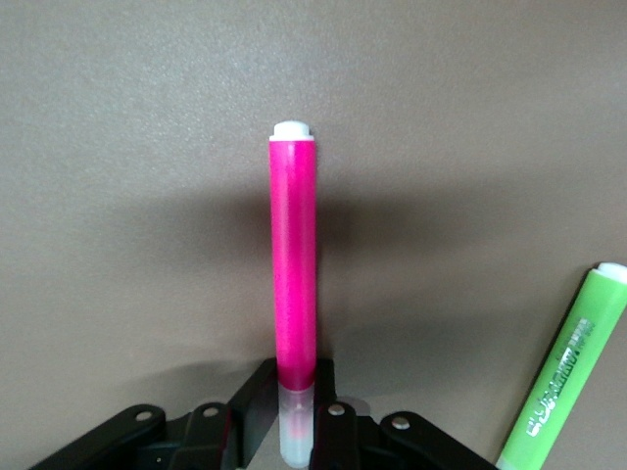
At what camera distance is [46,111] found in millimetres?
127

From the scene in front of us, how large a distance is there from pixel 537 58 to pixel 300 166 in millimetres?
95

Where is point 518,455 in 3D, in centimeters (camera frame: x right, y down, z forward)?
(9.0, 9.7, 16.8)

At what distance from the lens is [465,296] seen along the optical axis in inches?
6.13

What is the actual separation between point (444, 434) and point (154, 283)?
0.113 meters

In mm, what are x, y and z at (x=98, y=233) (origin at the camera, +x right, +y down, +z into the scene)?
(-81, -2, 140)

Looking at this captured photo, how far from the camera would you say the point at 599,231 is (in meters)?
0.154

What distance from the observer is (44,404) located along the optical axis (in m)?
0.153

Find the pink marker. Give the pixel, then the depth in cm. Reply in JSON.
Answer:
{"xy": [294, 255], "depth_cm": 13.1}

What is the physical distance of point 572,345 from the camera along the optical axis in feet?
0.507

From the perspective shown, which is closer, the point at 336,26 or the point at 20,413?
the point at 336,26

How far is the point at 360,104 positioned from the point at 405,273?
0.220 feet

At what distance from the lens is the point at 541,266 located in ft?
0.511

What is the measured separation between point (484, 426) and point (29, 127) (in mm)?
218

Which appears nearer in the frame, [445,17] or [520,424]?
[445,17]

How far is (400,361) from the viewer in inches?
6.36

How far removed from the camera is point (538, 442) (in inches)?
6.42
